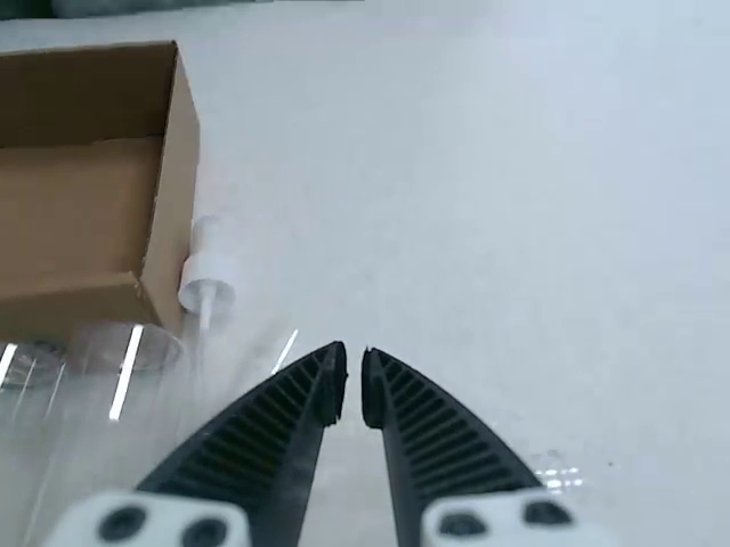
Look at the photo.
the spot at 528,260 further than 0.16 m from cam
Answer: Yes.
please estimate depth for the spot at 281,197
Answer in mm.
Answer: About 305 mm.
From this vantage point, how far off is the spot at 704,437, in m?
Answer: About 0.241 m.
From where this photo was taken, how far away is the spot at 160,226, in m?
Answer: About 0.234 m.
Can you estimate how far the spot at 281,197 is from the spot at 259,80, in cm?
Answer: About 12.0 cm.
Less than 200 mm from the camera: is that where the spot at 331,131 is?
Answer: No.
